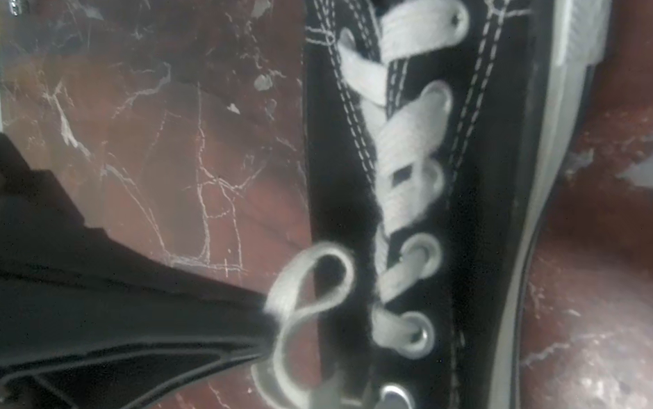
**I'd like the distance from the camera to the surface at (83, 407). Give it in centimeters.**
14.6 cm

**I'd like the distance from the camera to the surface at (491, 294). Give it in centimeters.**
11.5 cm

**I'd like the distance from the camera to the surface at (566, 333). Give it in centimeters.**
13.3 cm

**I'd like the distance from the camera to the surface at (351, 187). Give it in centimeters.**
14.5 cm

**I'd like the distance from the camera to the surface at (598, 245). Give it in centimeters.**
12.3 cm

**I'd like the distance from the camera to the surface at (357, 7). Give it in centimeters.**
11.7 cm

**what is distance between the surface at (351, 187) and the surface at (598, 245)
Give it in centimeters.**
6.9 cm

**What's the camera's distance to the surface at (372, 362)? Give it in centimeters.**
11.3 cm

